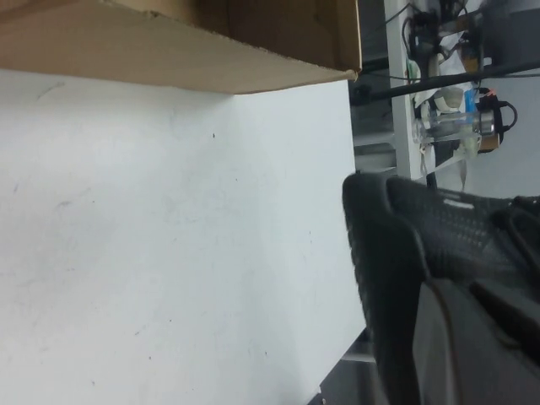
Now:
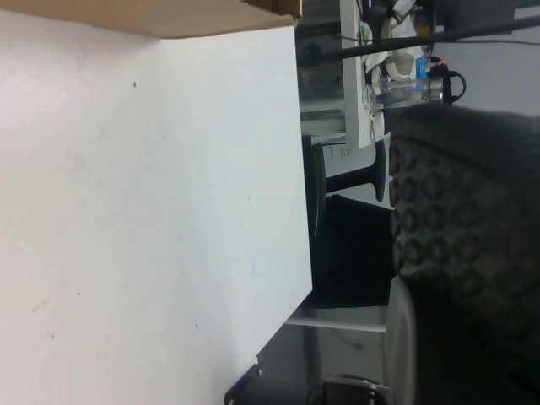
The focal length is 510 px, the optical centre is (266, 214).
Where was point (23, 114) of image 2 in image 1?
[129, 166]
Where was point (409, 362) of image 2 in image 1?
on the gripper
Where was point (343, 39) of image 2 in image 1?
[392, 78]
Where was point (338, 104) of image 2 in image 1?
[388, 137]
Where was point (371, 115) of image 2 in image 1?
[422, 148]
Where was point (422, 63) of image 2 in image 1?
[471, 96]
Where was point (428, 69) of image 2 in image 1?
[477, 100]
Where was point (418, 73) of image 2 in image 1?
[467, 106]
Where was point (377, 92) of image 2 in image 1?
[427, 126]
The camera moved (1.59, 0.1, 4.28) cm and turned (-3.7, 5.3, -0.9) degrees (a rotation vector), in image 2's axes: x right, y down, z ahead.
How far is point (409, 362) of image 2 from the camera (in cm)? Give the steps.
In image 1: it moves with the camera, so can't triangulate
Estimated depth ≈ 7.8 cm
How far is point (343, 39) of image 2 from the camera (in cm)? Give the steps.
In image 1: (392, 78)
Lens distortion: small
Without the rotation = (392, 78) rotated by (3.7, -5.3, 0.9) degrees = (347, 47)
Disparity in y = 47 − 39 = 8 px, too small to triangulate
Estimated depth ≈ 121.8 cm
